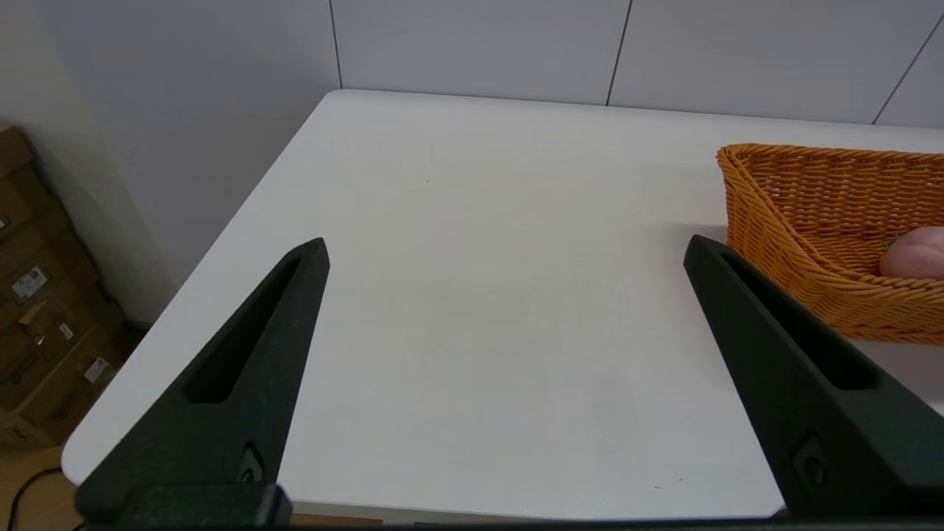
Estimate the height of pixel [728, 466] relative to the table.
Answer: 0.0 centimetres
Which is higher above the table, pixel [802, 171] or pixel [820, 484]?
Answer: pixel [820, 484]
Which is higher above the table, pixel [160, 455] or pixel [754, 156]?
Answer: pixel [160, 455]
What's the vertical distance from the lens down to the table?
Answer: 27.4 centimetres
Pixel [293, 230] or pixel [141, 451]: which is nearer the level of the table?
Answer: pixel [293, 230]
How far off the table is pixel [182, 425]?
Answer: 21.1 centimetres
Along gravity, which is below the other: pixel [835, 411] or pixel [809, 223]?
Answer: pixel [809, 223]
